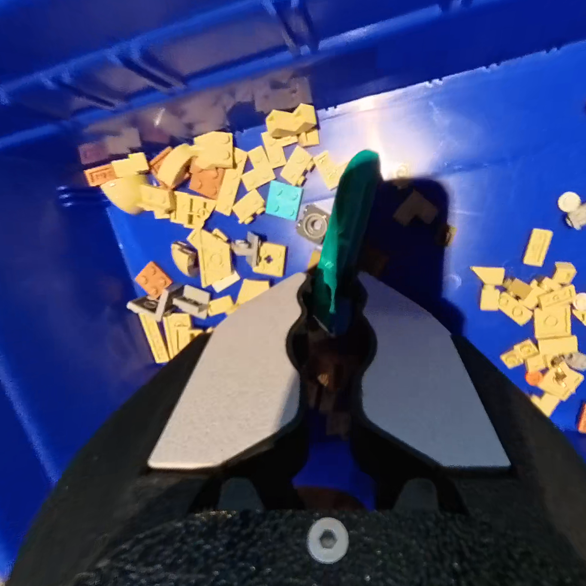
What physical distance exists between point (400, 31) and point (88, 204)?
0.539 ft

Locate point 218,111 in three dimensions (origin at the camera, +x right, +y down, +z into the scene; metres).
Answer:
(-0.029, -0.074, 0.150)

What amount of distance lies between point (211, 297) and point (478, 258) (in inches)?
5.64

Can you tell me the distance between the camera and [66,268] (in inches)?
7.04

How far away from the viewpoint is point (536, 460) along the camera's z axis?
2.26 inches

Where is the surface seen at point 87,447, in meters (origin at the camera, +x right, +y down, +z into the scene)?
(-0.038, 0.029, 0.069)

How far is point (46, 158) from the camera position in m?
0.174

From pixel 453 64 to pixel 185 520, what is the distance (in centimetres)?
17.0

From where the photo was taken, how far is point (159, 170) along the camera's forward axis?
0.582ft

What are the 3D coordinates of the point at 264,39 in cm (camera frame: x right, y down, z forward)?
(-0.7, -7.5, 10.7)

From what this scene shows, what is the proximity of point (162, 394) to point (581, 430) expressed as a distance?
0.203 m

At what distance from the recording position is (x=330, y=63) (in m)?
0.122

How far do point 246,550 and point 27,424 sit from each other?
147mm

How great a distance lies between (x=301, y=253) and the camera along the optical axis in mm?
181

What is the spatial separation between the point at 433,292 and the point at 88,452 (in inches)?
6.00

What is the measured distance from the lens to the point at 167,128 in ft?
0.522

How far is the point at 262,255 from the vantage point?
0.180 meters

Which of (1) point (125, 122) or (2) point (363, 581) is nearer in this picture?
(2) point (363, 581)

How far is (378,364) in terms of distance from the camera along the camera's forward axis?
0.082 meters
